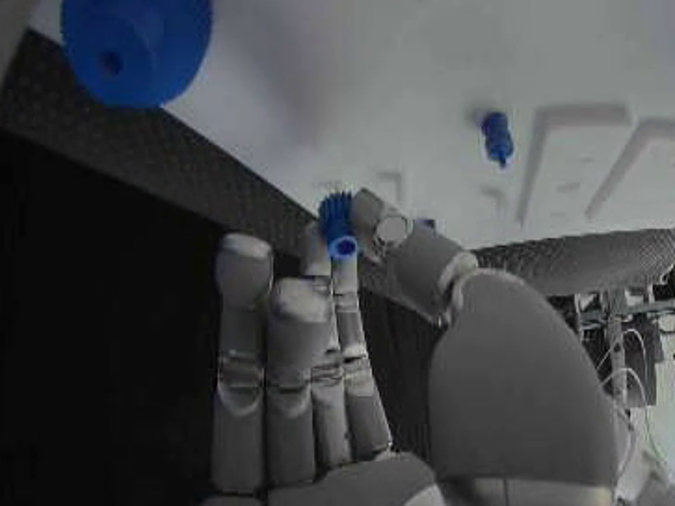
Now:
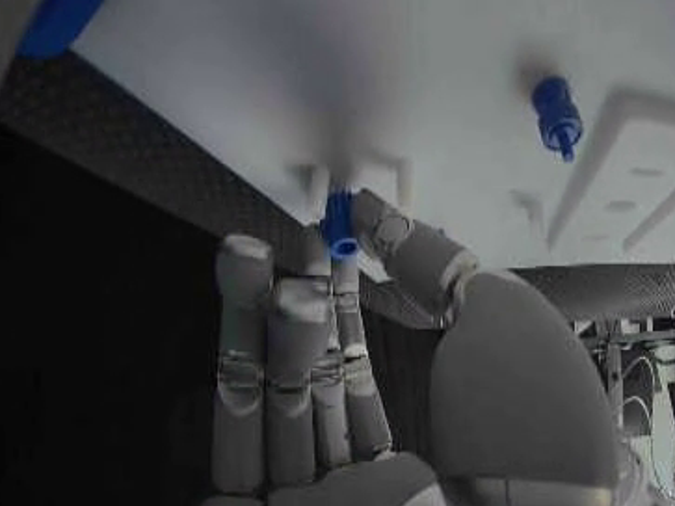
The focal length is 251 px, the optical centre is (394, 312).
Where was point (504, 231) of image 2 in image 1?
[482, 215]
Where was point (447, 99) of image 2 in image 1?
[425, 133]
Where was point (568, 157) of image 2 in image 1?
[504, 165]
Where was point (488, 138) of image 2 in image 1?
[456, 153]
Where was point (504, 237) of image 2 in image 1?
[483, 219]
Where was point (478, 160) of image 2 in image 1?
[452, 167]
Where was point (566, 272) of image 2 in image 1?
[545, 245]
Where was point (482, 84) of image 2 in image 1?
[447, 122]
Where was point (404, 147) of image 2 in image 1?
[399, 164]
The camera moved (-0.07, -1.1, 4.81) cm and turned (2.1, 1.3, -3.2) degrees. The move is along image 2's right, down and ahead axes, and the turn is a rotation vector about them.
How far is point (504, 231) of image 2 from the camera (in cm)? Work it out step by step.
Same point in image 1: (482, 215)
Lens distortion: too large to triangulate
Estimated depth ≈ 15.8 cm
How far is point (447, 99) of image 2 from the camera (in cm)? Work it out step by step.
Same point in image 1: (425, 133)
Lens distortion: too large to triangulate
Estimated depth ≈ 7.4 cm
